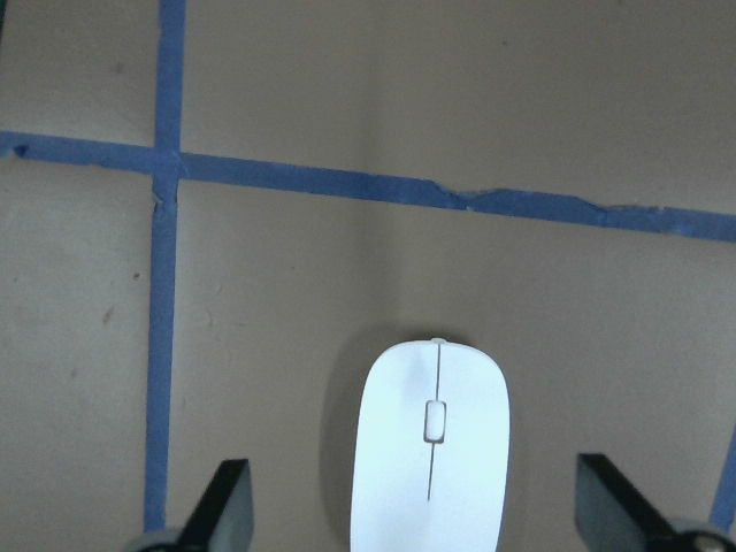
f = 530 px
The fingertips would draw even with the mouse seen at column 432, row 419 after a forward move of 3.8 centimeters.
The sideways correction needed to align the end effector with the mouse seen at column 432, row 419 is 1.1 centimeters right.
